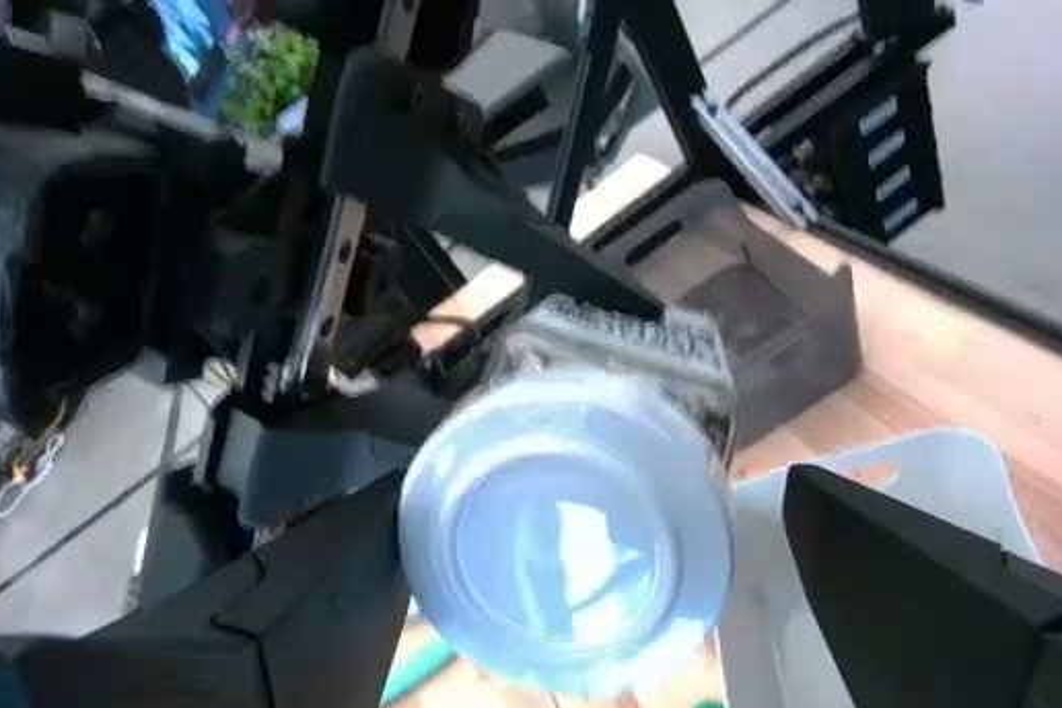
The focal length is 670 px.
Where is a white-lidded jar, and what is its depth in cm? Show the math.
Pixel: (564, 527)
Endpoints: (400, 529), (729, 529)
Size in the image = 729 - 400 = 329 px
True size ≈ 4.4 cm
Depth = focal length · true size / size in the image = 670 · 4.4 / 329 = 9.0 cm
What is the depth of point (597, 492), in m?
0.082
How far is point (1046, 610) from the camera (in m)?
0.061
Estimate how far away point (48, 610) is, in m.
2.691
